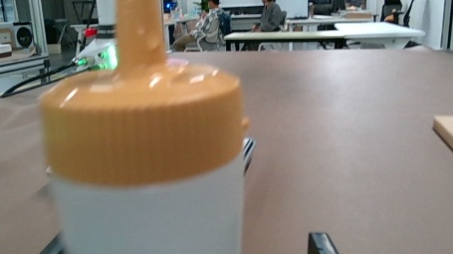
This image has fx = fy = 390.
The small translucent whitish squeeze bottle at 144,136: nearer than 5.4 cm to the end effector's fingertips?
No
